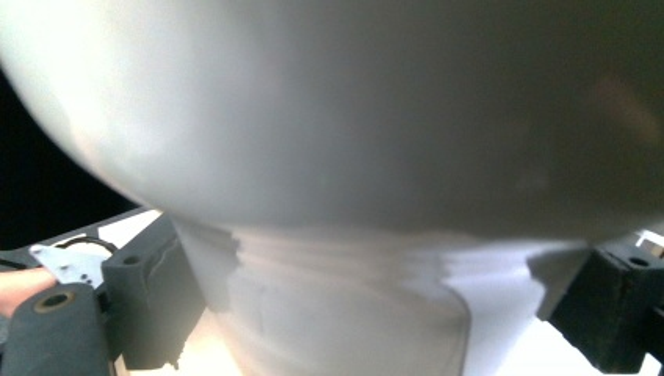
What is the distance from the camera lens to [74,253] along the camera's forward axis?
35.0 cm

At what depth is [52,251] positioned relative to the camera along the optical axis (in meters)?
0.343
